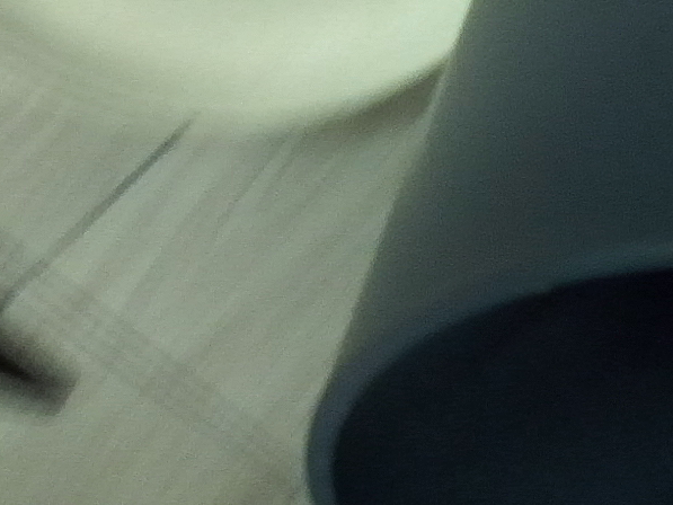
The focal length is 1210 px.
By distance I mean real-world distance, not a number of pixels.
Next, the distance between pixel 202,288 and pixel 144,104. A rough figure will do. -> Estimated: 8 centimeters.
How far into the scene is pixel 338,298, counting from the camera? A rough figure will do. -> Approximately 44 centimeters.
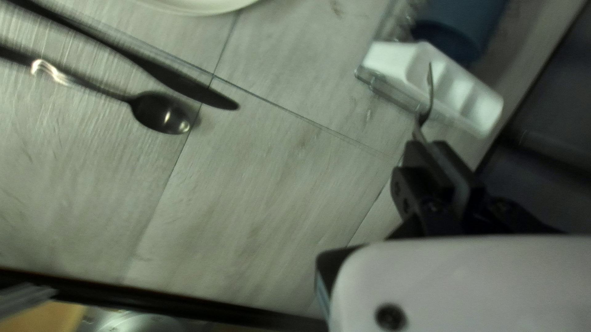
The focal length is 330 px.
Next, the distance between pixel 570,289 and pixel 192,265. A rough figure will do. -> Estimated: 47 centimeters.
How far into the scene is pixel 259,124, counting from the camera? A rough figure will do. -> Approximately 42 centimeters.
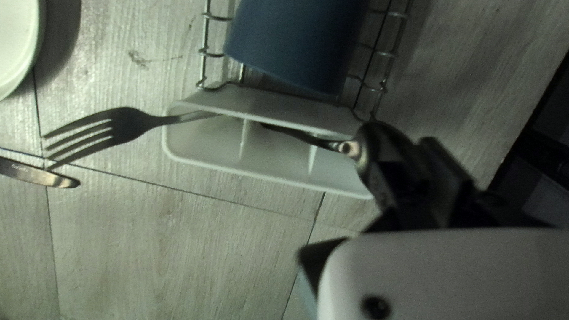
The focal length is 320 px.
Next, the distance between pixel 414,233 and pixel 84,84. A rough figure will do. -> Estimated: 33 centimeters.
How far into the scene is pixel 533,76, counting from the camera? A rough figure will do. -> Approximately 28 centimeters.
